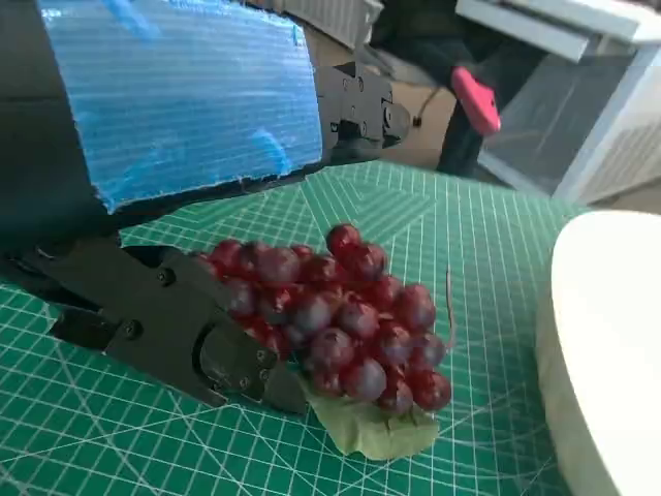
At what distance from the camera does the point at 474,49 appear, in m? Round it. Somewhere near 1.49 metres.
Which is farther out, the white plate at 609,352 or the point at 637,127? The point at 637,127 is the more distant one.
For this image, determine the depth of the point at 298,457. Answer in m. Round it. About 0.18 metres from the camera.
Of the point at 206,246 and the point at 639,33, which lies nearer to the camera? The point at 206,246 is in front.
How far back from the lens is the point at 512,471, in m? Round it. 0.19 metres from the camera.
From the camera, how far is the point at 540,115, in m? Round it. Roughly 1.78 metres.
